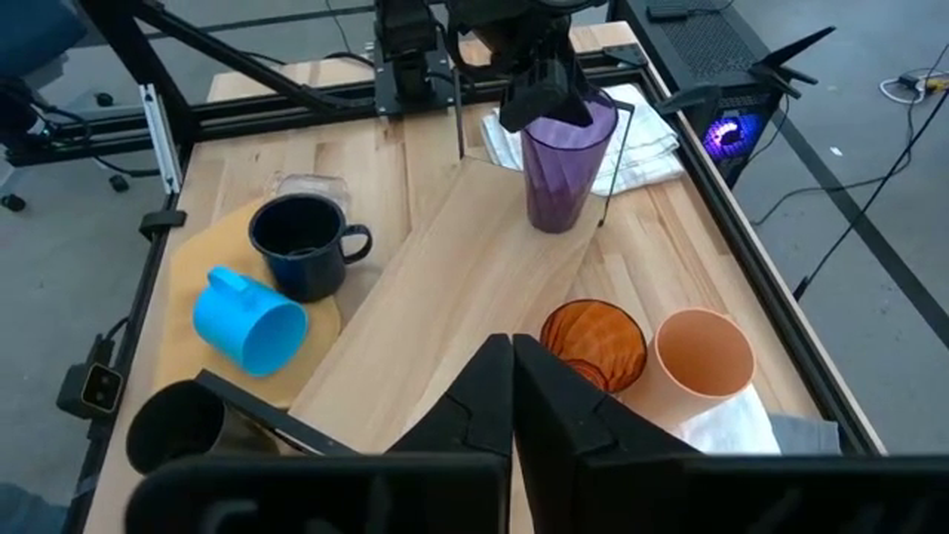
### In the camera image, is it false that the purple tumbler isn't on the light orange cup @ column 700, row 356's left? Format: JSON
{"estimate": "yes"}

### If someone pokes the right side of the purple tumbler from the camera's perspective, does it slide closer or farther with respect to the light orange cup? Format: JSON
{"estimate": "farther"}

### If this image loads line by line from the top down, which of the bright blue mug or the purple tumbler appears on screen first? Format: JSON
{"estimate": "the purple tumbler"}

